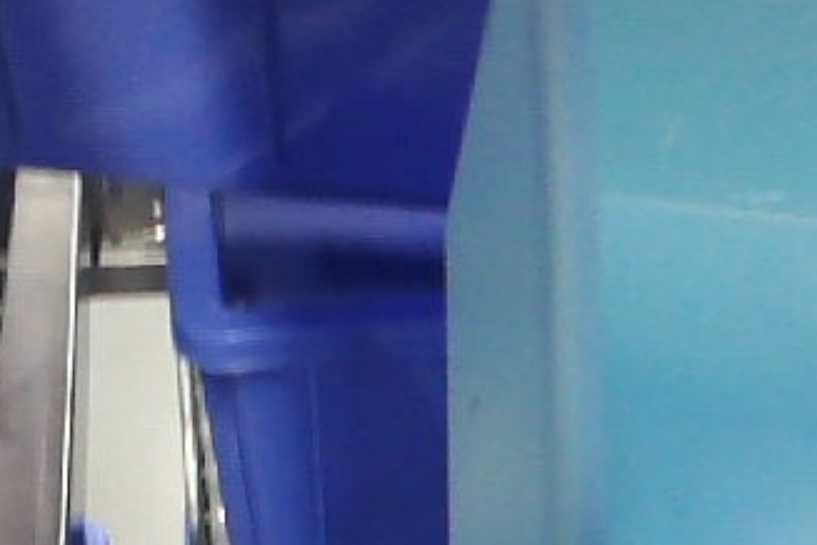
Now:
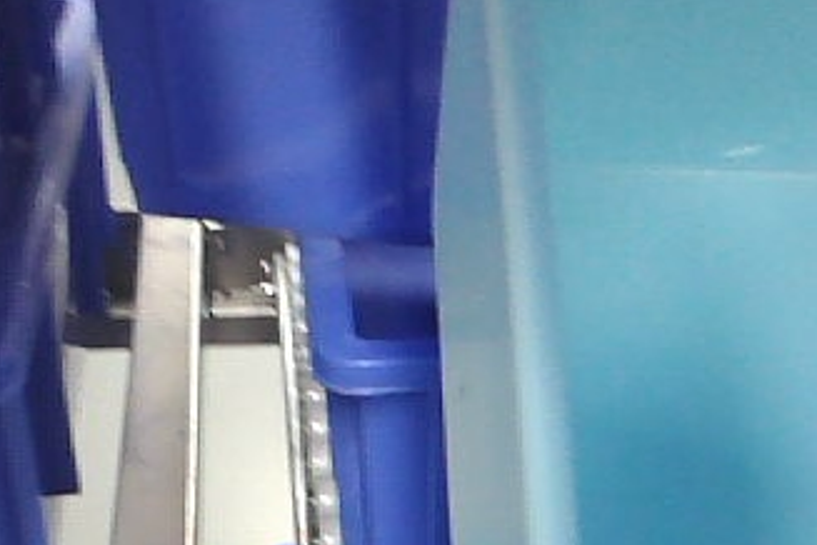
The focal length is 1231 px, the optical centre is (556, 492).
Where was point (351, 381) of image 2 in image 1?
[219, 357]
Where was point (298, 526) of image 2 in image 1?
[188, 496]
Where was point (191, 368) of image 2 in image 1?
[67, 328]
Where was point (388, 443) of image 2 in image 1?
[269, 422]
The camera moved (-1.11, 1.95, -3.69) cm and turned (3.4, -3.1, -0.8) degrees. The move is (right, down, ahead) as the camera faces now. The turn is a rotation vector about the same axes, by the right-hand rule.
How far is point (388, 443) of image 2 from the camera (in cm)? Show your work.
Same point in image 1: (269, 422)
Lens distortion: small
Corrected for the turn = (269, 422) rotated by (-3.4, 3.1, 0.8) degrees = (339, 492)
Parallax in x = 339 − 388 = -49 px
Pixels from centre = 339 − 556 = -217 px
Depth = (focal length × move right − pixels from centre × move ahead) / parallax = (1231 × (-1.11) − (-217) × (-3.69)) / (-49) = (-1366.41 − 800.73) / (-49) = -2167.14 / (-49) = 44.2 cm
